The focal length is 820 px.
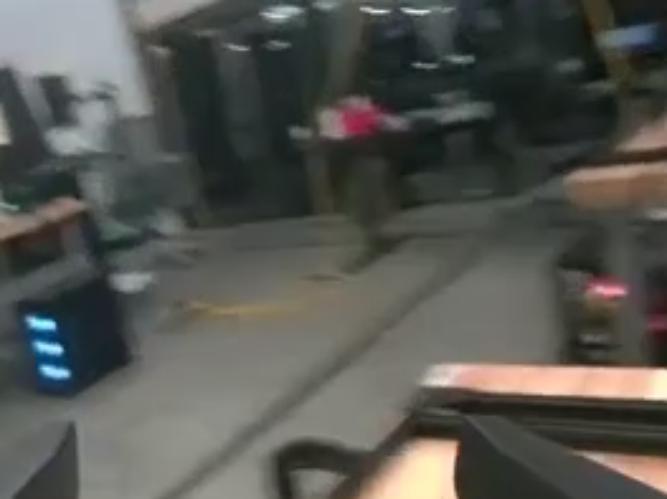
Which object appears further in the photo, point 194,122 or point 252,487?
point 194,122

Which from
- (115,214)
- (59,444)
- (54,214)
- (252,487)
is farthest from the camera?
(115,214)

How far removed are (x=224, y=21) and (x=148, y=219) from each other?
4.430 feet

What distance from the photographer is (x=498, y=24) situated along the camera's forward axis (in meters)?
4.935

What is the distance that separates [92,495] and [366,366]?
132.4cm

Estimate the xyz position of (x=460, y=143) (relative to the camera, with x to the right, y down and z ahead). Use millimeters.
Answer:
(734, -629, 5170)

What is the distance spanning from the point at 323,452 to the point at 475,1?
4.510 metres

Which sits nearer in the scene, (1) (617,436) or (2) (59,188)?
(1) (617,436)

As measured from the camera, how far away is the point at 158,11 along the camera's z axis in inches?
212.43

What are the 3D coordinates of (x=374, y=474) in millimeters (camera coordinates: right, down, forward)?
(38, 219, 798)

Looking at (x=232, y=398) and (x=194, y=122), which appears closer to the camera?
(x=232, y=398)

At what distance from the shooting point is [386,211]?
212.52 inches

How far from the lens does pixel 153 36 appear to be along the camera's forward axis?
214.91 inches

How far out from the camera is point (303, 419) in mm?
3168

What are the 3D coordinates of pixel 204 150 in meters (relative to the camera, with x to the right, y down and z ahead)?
(-0.888, -0.668, 5.578)

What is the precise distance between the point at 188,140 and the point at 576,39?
244.5 cm

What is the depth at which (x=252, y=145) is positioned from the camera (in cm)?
549.4

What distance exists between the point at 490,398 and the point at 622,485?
2.776 ft

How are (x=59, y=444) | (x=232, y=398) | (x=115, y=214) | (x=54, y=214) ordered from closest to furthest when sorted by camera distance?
(x=59, y=444) < (x=232, y=398) < (x=54, y=214) < (x=115, y=214)

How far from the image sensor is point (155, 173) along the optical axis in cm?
532.7

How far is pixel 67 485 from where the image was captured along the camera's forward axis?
0.294 ft

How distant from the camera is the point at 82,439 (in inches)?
130.41

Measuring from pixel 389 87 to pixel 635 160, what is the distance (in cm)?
334.2
